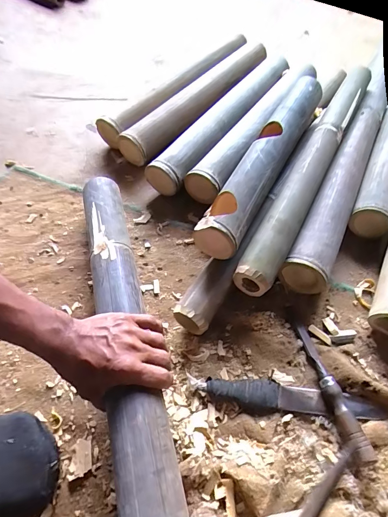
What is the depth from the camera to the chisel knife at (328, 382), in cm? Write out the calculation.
Edges: (286, 307), (369, 463)
Real span across the line of sight ≈ 25.7 cm
Span in pixels = √((369 - 286)² + (463 - 307)²) = 177 px
Focal length ≈ 320 px
Depth = focal length · real span / span in pixels = 320 · 25.7 / 177 = 46.5 cm
